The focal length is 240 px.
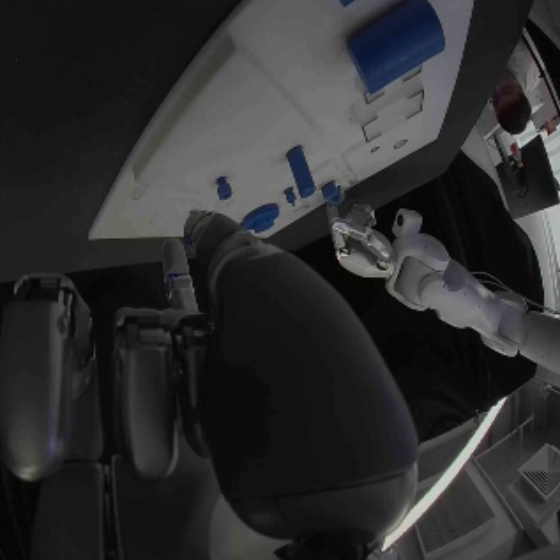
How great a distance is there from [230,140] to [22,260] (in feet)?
0.846

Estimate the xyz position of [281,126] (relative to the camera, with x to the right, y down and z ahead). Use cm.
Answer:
(0.4, -9.7, 17.4)

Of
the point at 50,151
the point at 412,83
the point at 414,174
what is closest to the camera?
the point at 50,151

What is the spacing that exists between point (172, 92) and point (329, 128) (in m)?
0.161

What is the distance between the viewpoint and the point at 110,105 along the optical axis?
10.4cm

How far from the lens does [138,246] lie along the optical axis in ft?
0.955

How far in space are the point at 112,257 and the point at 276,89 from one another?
281mm

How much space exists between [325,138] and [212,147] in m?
0.137

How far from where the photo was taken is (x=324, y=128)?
0.223 m

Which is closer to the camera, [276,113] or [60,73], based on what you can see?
[60,73]

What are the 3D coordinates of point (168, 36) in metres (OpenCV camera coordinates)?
(-0.053, -0.106, 0.091)

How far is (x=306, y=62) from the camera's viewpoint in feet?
0.457

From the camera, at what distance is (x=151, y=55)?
0.095 meters

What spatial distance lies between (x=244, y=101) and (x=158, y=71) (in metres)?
0.056

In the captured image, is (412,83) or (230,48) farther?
(412,83)

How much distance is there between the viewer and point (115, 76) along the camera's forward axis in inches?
3.62

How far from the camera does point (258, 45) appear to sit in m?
0.114

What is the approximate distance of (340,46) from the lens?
135mm

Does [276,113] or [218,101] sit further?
[276,113]

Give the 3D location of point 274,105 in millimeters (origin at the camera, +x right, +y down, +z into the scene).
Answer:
(0, -98, 150)

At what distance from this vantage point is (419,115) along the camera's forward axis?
0.826 feet

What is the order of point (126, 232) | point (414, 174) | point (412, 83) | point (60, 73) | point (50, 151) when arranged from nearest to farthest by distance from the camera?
point (60, 73) → point (50, 151) → point (412, 83) → point (126, 232) → point (414, 174)
